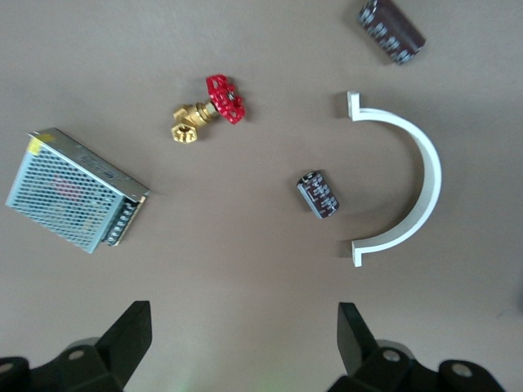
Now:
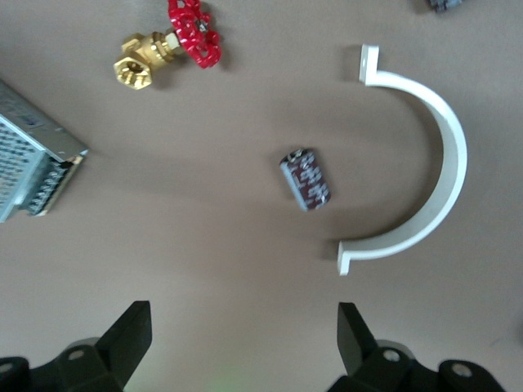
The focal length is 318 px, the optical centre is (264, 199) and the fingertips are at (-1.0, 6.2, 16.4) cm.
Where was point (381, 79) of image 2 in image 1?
[364, 115]
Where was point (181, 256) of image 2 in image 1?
[225, 267]
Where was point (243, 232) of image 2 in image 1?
[273, 241]
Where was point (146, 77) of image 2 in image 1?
[193, 135]
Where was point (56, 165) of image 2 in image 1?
[129, 205]
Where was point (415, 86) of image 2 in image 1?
[391, 116]
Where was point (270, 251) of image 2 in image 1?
[296, 255]
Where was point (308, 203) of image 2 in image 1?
[322, 212]
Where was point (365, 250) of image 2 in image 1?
[373, 245]
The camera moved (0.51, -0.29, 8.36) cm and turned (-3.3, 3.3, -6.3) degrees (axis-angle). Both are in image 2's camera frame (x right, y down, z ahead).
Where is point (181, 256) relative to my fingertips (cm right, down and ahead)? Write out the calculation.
Match in image 1: (225, 267)
Lens distortion: small
Corrected for the turn = (225, 267) rotated by (3.3, -3.3, 6.3) degrees = (201, 243)
Shift in x = 201 − 181 = 20 px
Pixels from centre = 201 − 264 = -63 px
Depth = (focal length × move right − pixels from centre × move ahead) ÷ shift = (318 × 0.51 − (-63) × 8.36) ÷ 20 = (162.18 − (-526.68)) ÷ 20 = 688.86 ÷ 20 = 34.4 cm
Right of the camera = (x − centre x) × depth ÷ focal length = (181 − 264) × 34.4 ÷ 318 = -9.0 cm
Down from the camera = (y − centre y) × depth ÷ focal length = (256 − 199) × 34.4 ÷ 318 = 6.2 cm
Offset = (right, down, depth) − fingertips = (-9.0, 6.2, 34.4) − (-1.0, 6.2, 16.4) = (-8.0, 0.0, 18.0) cm
Is that point where the fingertips would close? no
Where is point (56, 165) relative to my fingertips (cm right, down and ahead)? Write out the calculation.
Match in image 1: (129, 205)
Lens distortion: small
Corrected for the turn = (129, 205) rotated by (3.3, -3.3, 6.3) degrees = (108, 170)
Shift in x = 108 − 56 = 52 px
Pixels from centre = 108 − 264 = -156 px
Depth = (focal length × move right − pixels from centre × move ahead) ÷ shift = (318 × 0.51 − (-156) × 8.36) ÷ 52 = (162.18 − (-1304.16)) ÷ 52 = 1466.34 ÷ 52 = 28.2 cm
Right of the camera ≈ -18.7 cm
Down from the camera ≈ -3.1 cm
Offset = (right, down, depth) − fingertips = (-18.7, -3.1, 28.2) − (-1.0, 6.2, 16.4) = (-17.7, -9.3, 11.8) cm
Is that point where the fingertips would close? no
